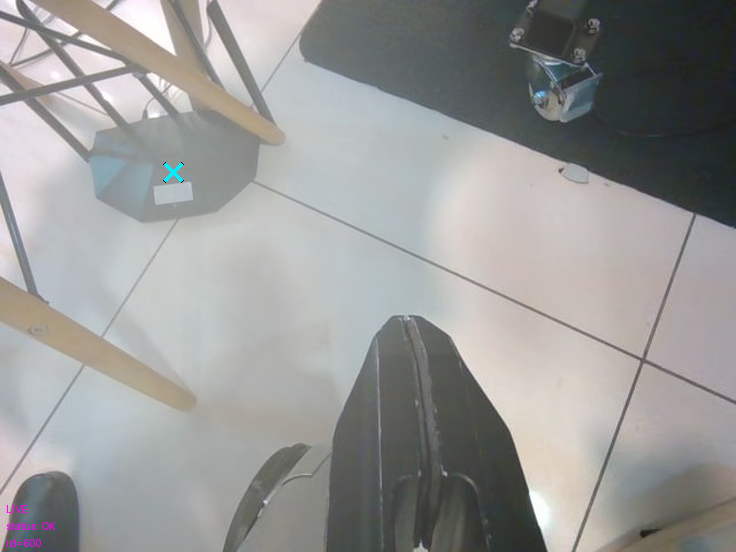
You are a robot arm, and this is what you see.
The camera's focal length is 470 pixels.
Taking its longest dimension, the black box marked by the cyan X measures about 24.7 centimeters.
